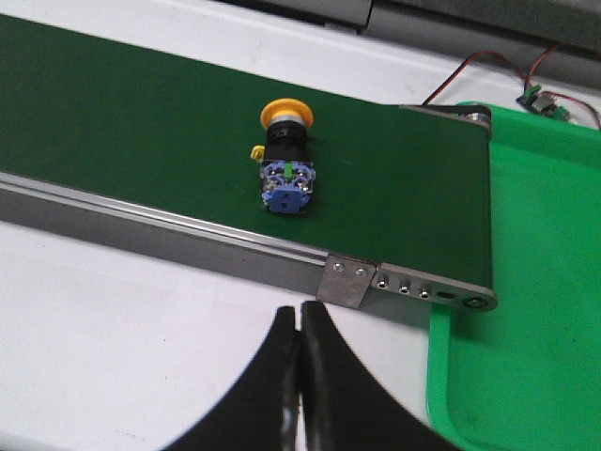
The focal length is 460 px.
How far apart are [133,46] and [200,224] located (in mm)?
178

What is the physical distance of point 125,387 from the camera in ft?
1.00

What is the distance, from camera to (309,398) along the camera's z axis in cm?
8.9

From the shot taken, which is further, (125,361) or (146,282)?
(146,282)

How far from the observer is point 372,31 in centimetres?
53.4

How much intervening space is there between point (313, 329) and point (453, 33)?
1.641ft

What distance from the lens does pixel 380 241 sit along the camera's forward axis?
12.12 inches

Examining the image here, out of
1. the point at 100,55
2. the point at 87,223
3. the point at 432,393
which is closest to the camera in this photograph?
the point at 432,393

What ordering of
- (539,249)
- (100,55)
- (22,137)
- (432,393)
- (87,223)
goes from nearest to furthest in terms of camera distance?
(432,393)
(22,137)
(87,223)
(100,55)
(539,249)

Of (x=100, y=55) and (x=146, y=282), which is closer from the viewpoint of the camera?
(x=146, y=282)

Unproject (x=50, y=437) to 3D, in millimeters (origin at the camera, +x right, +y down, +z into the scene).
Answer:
(-150, 135, 283)

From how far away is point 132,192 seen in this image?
305 mm

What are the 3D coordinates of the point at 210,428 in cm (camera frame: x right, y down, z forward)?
(-1.2, 3.0, 6.5)

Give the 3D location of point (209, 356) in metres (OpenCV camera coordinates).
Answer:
(-0.061, 0.098, 0.321)

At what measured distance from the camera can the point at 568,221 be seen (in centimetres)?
41.7

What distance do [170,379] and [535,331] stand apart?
10.62 inches

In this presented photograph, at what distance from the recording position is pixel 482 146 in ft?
1.20

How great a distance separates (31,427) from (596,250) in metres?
0.45

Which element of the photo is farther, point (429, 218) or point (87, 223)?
point (87, 223)

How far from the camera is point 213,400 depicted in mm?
305

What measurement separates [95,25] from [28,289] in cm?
30.0

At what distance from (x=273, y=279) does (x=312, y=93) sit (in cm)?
15.3

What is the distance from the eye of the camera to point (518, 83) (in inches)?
20.35
